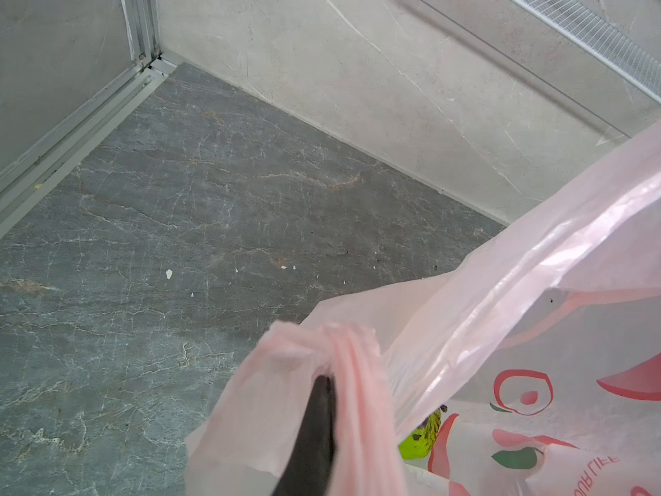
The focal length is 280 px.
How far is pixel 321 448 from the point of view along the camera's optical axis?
0.07 metres

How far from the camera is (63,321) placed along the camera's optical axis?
26.4 centimetres

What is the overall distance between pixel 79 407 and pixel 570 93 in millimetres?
691

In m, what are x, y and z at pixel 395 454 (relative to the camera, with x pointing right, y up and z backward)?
(0.015, -0.045, -0.066)

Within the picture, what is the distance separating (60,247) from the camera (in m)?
0.29

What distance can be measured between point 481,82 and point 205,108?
1.422ft

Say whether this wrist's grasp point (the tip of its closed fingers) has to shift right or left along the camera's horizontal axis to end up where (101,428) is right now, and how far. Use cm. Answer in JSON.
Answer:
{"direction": "left", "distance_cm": 19.5}

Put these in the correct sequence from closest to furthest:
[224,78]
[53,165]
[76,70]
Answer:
[53,165] < [76,70] < [224,78]

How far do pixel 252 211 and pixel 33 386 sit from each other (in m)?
0.26

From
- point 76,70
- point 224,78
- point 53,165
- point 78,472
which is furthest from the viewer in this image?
point 224,78

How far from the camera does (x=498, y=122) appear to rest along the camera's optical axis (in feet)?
1.51

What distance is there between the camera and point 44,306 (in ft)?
0.86

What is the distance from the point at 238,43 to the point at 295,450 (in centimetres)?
54.1

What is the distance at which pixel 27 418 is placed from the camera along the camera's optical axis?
0.23m

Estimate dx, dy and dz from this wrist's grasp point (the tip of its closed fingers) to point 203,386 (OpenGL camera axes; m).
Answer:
(-0.126, -0.081, -0.186)

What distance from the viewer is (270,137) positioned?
0.45m

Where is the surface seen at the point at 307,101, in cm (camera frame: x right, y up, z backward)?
(-4.1, 25.2, -49.6)

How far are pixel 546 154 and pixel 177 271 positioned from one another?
2.010ft

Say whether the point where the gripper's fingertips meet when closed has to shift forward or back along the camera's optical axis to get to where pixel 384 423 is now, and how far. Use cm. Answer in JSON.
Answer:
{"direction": "back", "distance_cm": 2.5}

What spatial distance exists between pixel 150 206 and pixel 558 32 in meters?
0.57

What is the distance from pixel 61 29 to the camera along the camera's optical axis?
0.34m

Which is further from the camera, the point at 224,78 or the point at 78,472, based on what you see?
the point at 224,78

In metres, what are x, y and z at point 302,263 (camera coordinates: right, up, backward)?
(-0.038, -0.019, -0.378)

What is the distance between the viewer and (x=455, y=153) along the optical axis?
1.712 feet

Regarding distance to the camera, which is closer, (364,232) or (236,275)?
(236,275)

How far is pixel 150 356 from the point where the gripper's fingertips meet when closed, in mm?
258
